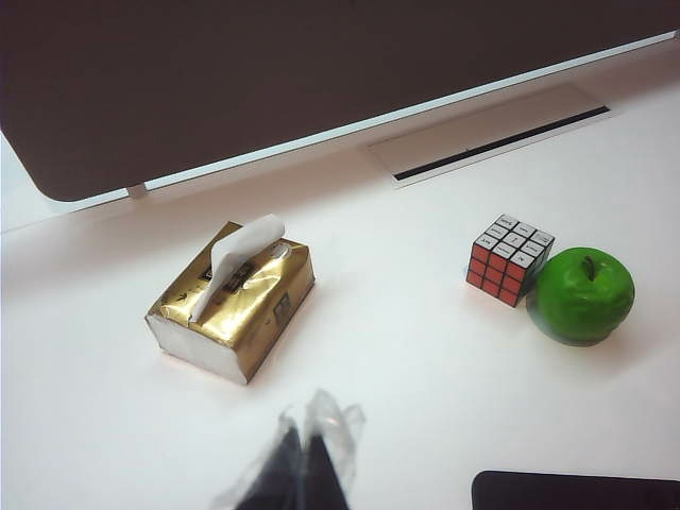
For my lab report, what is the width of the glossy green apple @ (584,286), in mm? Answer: About 83 mm across.
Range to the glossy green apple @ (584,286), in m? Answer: Estimated at 0.415 m.
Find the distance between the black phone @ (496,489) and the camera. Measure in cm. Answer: It's about 35.9 cm away.
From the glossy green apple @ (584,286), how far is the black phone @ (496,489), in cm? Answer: Somewhere around 18.2 cm.
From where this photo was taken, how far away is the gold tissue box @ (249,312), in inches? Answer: That's 16.7 in.
